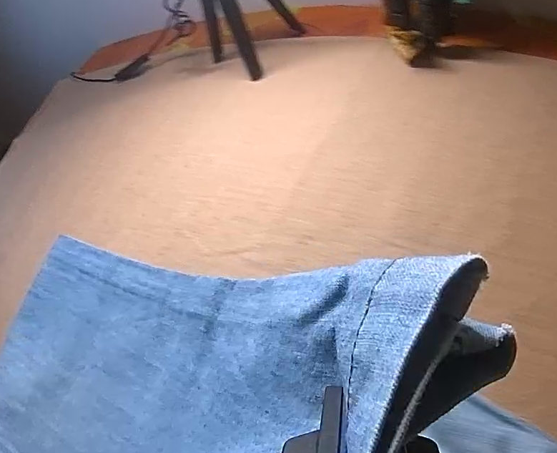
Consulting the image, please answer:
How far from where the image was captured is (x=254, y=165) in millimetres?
404

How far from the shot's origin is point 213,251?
0.365m

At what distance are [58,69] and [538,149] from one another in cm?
94.6

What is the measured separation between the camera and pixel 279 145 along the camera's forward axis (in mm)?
408

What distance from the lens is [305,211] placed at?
356mm

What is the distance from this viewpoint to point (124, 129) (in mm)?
530

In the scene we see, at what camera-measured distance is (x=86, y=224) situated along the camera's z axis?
45.2cm

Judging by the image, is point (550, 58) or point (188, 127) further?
point (188, 127)

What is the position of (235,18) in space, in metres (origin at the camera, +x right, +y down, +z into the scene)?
(-0.051, -0.220, 0.435)

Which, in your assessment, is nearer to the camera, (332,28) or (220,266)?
(220,266)

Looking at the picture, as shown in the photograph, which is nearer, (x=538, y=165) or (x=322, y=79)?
(x=538, y=165)

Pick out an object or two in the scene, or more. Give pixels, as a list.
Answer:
- pants (175,388)

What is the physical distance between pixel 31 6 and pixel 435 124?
80.4 cm

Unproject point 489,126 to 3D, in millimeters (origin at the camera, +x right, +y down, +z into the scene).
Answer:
(178, -91, 346)

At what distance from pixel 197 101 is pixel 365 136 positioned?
219mm

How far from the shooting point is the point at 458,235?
30.0cm

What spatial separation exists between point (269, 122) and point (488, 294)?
26.8 cm

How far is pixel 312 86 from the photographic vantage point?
44.4 centimetres
